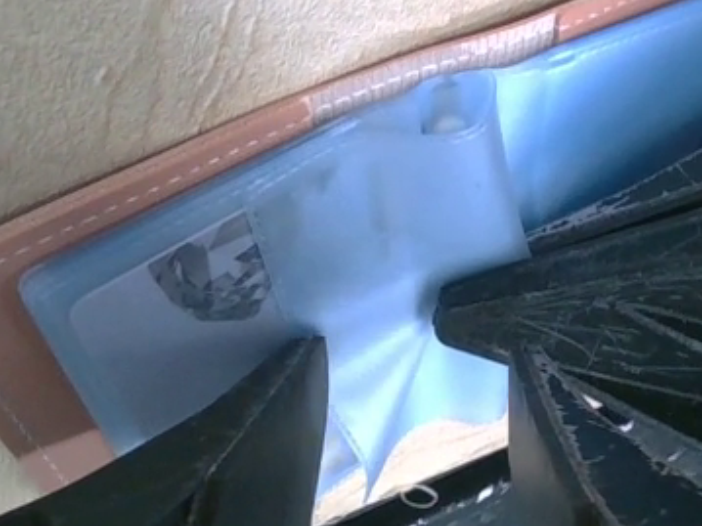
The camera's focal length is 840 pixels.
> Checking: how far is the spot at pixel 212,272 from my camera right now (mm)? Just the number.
129
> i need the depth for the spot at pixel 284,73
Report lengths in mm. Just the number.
120
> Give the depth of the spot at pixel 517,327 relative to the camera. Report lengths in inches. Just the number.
6.2
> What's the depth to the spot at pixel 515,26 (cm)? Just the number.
13.2
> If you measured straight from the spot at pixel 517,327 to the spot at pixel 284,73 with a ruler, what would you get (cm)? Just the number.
6.8
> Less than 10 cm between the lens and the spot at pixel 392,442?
no
